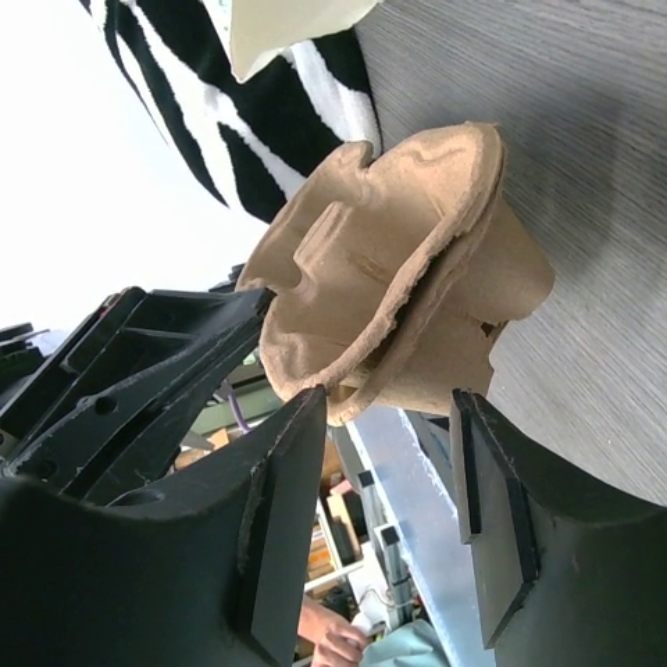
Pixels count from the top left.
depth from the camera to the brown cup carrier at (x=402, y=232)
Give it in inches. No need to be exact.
8 inches
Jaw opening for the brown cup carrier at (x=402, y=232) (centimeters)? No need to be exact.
10 centimeters
